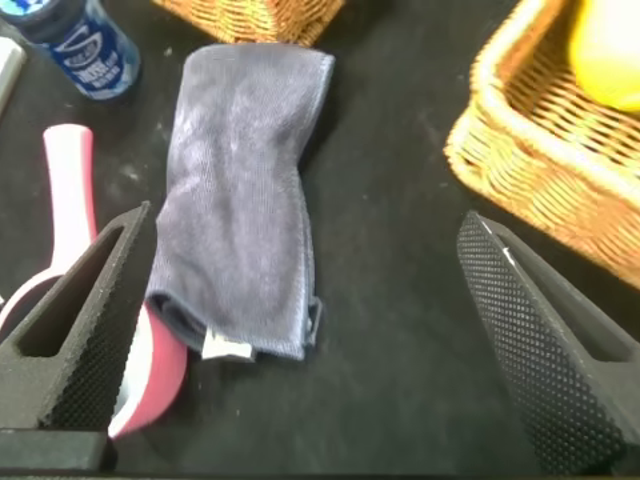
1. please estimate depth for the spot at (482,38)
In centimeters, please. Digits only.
27.1
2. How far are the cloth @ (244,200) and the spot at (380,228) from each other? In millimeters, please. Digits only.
77
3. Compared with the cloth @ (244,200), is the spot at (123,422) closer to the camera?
yep
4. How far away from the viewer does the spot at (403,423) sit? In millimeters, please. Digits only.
220
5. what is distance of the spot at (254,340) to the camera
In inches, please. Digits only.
8.6
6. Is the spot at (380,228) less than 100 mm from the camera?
nope
